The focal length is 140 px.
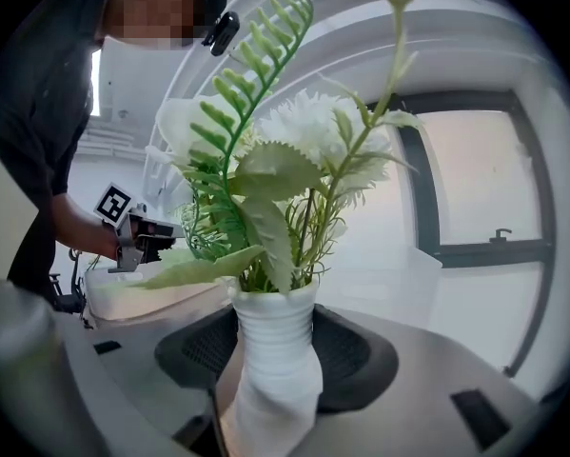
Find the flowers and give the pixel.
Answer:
(306, 141)

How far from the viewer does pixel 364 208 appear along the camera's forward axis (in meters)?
0.751

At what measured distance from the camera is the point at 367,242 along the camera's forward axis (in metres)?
0.738

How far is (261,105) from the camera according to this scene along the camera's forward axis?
2.498ft

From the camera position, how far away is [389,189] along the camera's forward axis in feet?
2.207

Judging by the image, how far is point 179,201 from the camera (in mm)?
1871

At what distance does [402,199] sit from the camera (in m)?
0.637

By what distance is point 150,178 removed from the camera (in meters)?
1.553

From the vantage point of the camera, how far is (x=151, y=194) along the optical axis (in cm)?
201.7
